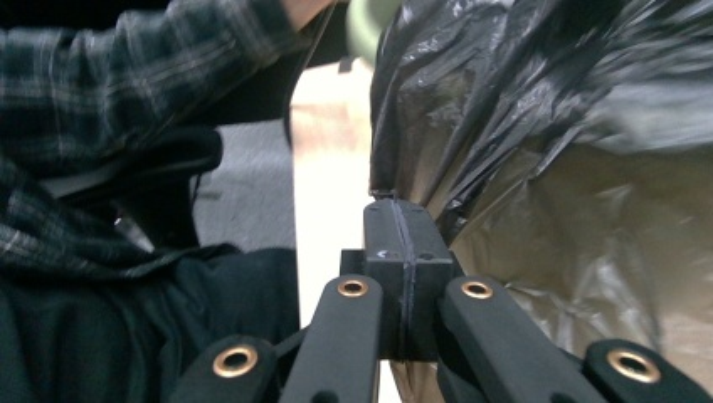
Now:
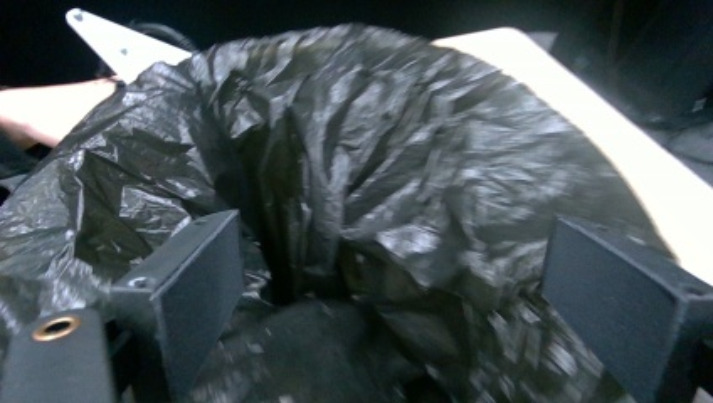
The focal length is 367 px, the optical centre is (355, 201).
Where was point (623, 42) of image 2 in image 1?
out of view
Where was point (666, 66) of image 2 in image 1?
out of view
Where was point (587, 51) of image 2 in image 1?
out of view
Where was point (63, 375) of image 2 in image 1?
on the gripper
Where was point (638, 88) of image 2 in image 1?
out of view
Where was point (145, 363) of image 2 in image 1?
on the gripper
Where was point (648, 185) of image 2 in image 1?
out of view
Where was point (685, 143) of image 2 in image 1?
out of view
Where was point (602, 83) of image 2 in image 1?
out of view
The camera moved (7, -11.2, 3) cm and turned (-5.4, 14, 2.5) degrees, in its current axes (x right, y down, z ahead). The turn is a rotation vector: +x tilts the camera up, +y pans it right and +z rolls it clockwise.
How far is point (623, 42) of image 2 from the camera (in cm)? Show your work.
In image 1: out of view, so can't triangulate
Estimated depth ≈ 133.4 cm
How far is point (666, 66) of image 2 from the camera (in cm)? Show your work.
In image 1: out of view, so can't triangulate
Estimated depth ≈ 127.9 cm
